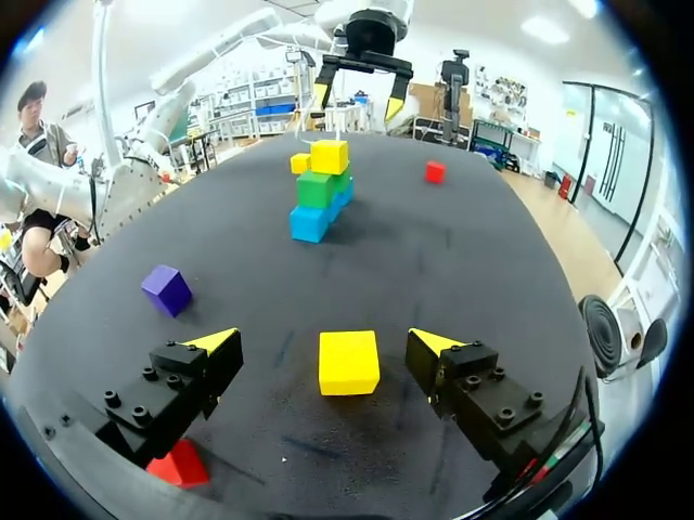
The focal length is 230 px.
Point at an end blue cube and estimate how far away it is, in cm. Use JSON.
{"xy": [309, 222], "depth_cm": 21.8}
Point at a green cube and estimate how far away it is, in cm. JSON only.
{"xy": [315, 186], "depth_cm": 21.0}
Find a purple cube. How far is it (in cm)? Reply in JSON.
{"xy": [165, 286], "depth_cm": 14.3}
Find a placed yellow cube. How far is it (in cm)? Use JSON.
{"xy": [299, 161], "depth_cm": 37.1}
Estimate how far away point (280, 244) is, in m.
0.23
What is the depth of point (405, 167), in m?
0.41
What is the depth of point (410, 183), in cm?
35.1
